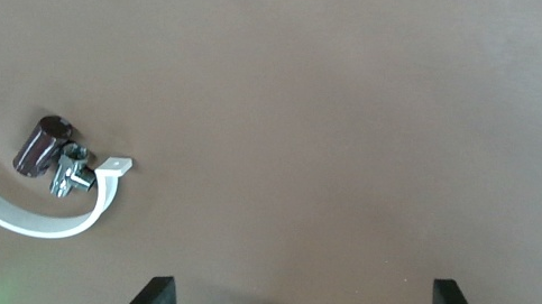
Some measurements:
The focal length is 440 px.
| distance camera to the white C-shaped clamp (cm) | 46.6 |
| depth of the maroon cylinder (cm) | 40.5 |
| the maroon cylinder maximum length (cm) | 6.7 |
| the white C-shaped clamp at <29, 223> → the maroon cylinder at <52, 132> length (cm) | 13.2 |
